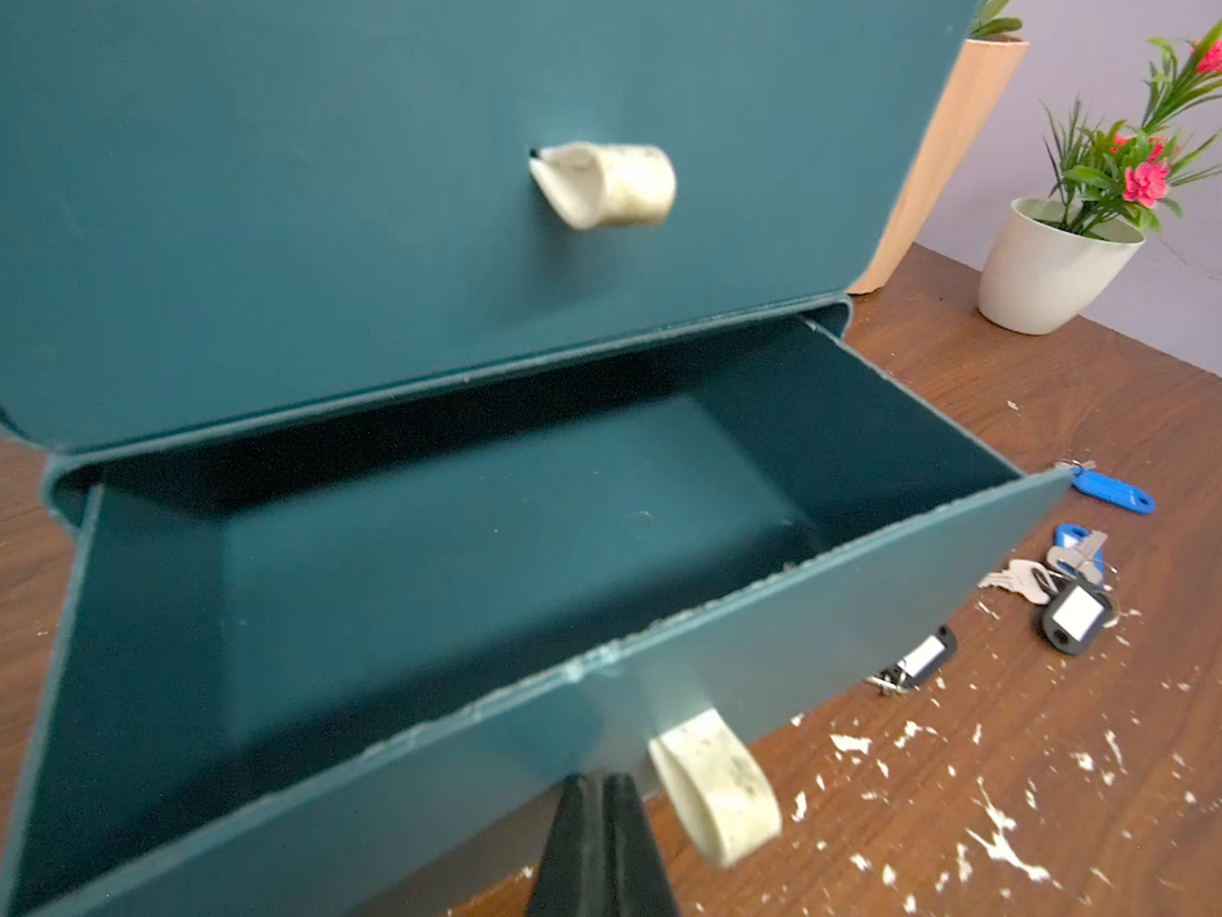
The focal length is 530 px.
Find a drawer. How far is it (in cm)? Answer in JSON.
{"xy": [404, 610], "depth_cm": 14.8}
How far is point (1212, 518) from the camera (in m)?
0.34
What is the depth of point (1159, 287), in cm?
50.0
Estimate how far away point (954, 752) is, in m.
0.22
